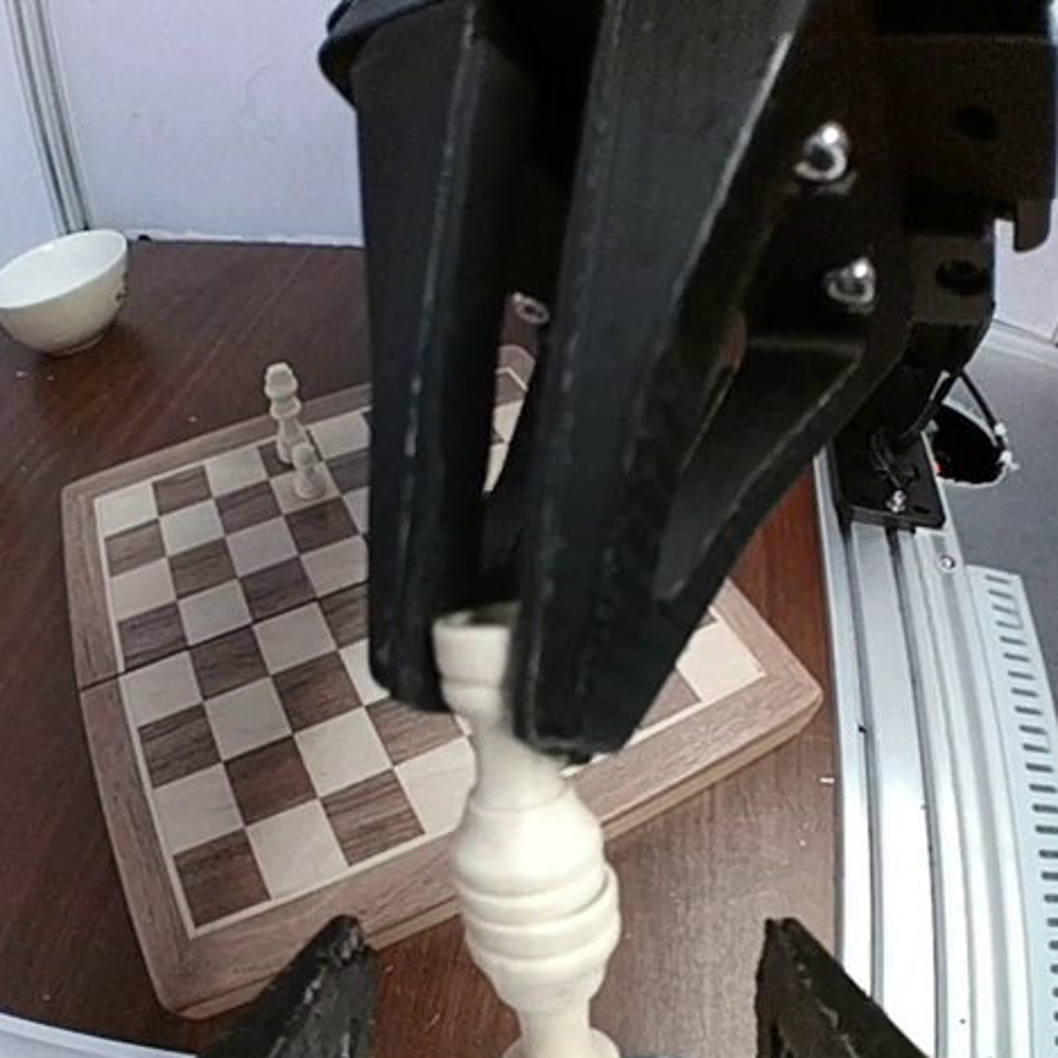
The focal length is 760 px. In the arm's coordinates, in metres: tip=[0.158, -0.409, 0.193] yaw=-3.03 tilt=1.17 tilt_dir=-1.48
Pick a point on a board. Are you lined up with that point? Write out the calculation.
Board: at (279, 796)
Where the gripper would land if lowered straight down: (568, 958)
Gap right in the image ≈ -0.100 m
Gap up in the image ≈ 0.089 m
Image right, in the arm's axes = (cos(yaw), sin(yaw)) = (cos(-3.03), sin(-3.03)) = (-0.994, -0.111)
Image up, in the arm's axes = (-sin(yaw), cos(yaw)) = (0.111, -0.994)
Move = gap right × image right + gap up × image up = -0.100 × (-0.994, -0.111) + 0.089 × (0.111, -0.994) = (0.109, -0.077) m
Target = tip + move = (0.158, -0.409) + (0.109, -0.077) = (0.267, -0.486) m
Length of the move = √(0.109² + (-0.077)²) = 0.133 m
Lined up (within 0.02 m)? 0.133 ≥ 0.02, so no
